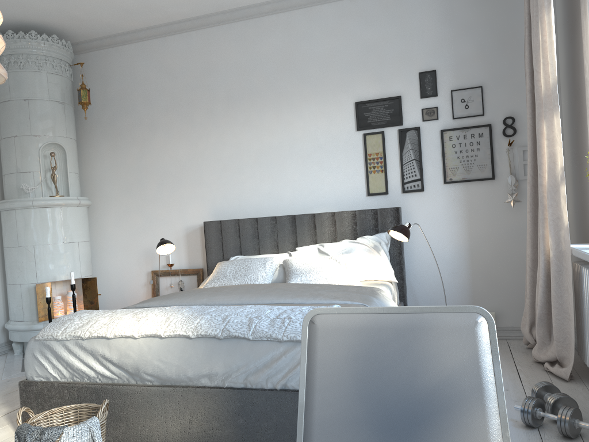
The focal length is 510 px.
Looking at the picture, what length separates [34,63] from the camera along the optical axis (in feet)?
14.2

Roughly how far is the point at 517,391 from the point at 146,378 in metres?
1.93

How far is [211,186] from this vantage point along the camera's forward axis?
455 cm

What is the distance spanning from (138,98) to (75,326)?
2.87 meters

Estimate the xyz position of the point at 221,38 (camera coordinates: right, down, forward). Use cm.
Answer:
(-64, -168, 446)

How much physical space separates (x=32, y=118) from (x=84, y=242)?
1134 mm

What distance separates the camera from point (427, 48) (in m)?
3.94

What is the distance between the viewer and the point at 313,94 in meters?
4.23

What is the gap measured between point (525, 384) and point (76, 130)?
4421 mm

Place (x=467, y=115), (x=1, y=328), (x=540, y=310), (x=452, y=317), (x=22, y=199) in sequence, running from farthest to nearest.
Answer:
(x=1, y=328)
(x=22, y=199)
(x=467, y=115)
(x=540, y=310)
(x=452, y=317)

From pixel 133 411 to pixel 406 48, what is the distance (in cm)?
323

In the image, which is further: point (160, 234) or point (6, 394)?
point (160, 234)

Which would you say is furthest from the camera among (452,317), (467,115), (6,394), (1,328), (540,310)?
(1,328)

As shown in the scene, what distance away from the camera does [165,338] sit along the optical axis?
7.44 feet

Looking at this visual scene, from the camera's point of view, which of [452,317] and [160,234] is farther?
[160,234]

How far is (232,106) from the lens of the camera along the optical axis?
446cm

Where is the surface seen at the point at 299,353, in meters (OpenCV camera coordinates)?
(0.02, 0.50, 2.05)

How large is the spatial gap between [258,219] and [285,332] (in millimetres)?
2255

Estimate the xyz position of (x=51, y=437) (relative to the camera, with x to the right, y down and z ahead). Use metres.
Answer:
(-0.88, 0.75, 1.84)

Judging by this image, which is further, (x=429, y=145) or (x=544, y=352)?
(x=429, y=145)

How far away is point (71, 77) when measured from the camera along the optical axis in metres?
4.71

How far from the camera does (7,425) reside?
278cm

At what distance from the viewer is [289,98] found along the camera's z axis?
4.30m
